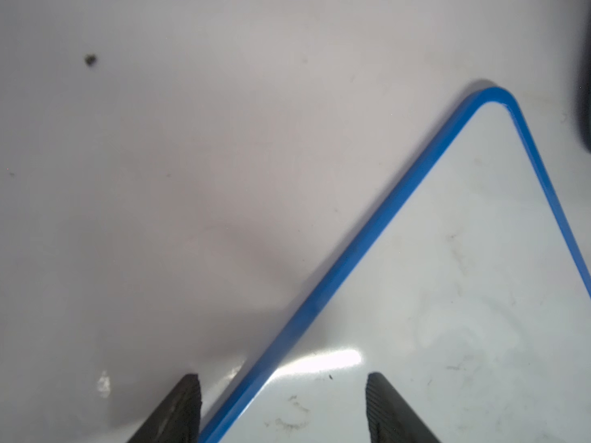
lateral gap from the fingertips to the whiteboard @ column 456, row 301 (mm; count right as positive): +84
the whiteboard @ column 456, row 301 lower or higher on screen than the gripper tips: higher
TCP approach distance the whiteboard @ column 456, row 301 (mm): 42
